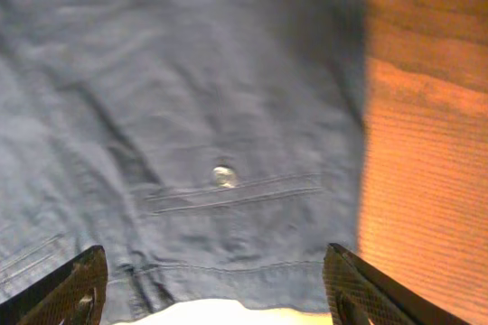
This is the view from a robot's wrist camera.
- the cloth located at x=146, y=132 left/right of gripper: left
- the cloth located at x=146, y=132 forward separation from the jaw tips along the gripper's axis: 15.7 centimetres
